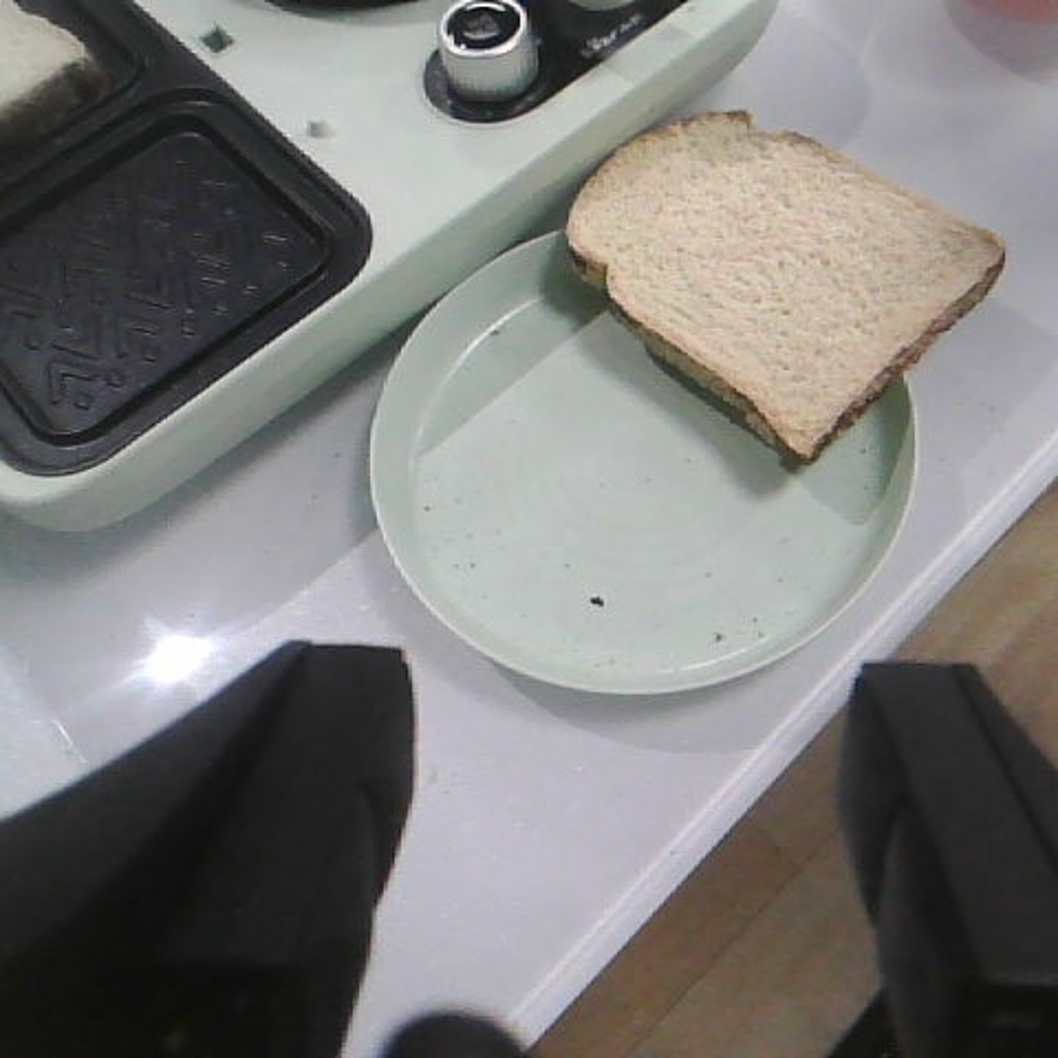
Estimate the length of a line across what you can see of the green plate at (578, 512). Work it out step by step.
Real size ~ 17.6 cm
Opposite edges: (384, 386), (857, 591)
Apparent size = sqrt((857 - 384)**2 + (591 - 386)**2) = 516 px
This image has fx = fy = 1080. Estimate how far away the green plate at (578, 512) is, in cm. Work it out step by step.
Distance from the camera = focal length * real size / apparent size = 1080 * 17.6 / 516 = 36.8 cm
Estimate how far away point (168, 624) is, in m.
0.366
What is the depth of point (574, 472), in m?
0.378
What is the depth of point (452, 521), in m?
0.371
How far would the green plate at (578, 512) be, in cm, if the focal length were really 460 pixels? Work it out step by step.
Distance from the camera = focal length * real size / apparent size = 460 * 17.6 / 516 = 15.7 cm
